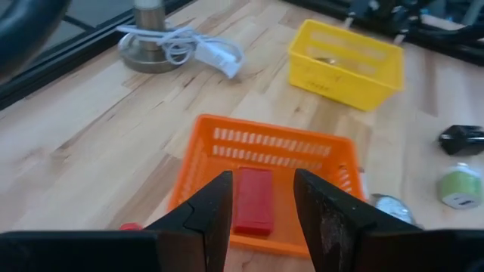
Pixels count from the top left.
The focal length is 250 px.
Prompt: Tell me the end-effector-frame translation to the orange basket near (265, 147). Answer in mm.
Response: 12 mm right; 41 mm down; 141 mm forward

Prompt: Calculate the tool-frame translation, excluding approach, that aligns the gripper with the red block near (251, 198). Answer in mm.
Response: 3 mm left; 77 mm down

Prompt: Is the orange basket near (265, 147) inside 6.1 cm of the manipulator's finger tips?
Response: No

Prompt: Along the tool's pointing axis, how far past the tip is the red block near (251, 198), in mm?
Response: 102 mm

